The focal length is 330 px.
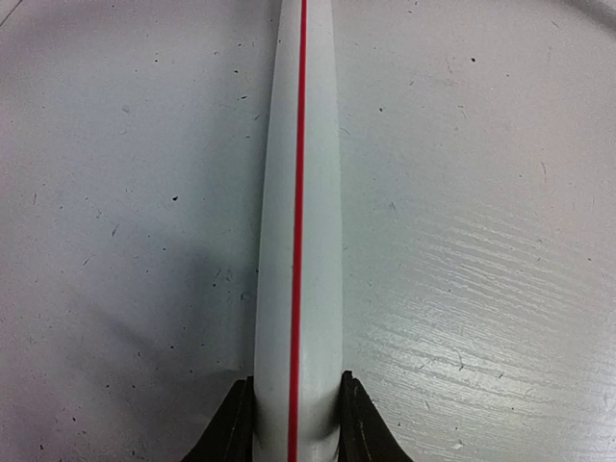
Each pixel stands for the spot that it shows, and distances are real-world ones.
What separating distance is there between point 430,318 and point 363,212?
4.4 centimetres

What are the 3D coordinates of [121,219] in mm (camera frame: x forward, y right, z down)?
(122, -73, -2)

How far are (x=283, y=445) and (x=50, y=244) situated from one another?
0.425ft

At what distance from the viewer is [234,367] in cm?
10.0

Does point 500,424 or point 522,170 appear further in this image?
point 522,170

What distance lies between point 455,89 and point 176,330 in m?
0.157

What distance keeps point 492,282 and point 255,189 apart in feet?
0.309

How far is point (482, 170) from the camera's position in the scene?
0.388ft

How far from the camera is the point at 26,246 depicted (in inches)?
4.79

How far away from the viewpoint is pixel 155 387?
0.324 ft

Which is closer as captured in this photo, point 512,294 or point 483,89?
point 512,294

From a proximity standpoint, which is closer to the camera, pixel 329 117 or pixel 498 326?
pixel 498 326

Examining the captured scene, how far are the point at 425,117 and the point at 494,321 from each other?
0.284ft

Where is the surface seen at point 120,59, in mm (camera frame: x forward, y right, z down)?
(160, -108, -100)

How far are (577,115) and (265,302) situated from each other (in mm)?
183

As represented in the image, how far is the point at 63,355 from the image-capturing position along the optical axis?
10.3 centimetres

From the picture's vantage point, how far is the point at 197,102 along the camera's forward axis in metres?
0.140

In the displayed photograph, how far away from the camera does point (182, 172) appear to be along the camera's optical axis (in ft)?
0.416

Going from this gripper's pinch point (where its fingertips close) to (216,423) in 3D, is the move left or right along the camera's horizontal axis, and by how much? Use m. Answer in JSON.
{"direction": "left", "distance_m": 0.021}

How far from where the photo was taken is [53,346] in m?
0.105

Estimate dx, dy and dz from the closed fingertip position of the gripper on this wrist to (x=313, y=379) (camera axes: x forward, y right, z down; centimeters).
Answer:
(-1.0, 0.3, -0.9)

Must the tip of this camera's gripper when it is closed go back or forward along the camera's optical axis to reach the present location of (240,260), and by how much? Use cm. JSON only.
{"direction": "forward", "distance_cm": 1.9}

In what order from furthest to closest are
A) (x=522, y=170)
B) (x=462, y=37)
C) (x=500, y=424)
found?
1. (x=462, y=37)
2. (x=522, y=170)
3. (x=500, y=424)

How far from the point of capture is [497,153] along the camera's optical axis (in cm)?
12.1

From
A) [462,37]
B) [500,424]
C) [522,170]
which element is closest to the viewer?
[500,424]

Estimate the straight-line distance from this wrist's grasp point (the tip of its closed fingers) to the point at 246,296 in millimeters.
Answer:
36

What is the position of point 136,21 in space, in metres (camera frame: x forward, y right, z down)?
(0.174, -0.111, -0.138)
